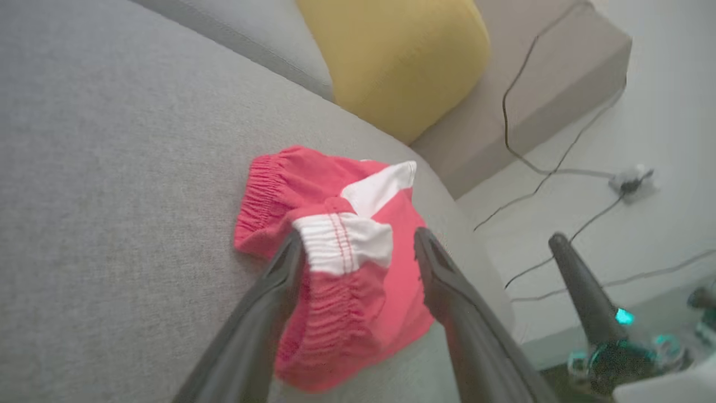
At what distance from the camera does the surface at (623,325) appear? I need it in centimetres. 18.4cm
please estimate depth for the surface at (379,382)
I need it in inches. 8.2in
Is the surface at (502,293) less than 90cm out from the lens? yes
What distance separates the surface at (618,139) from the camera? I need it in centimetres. 74.4cm
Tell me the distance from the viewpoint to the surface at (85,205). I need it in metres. 0.124m
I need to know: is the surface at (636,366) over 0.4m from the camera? no
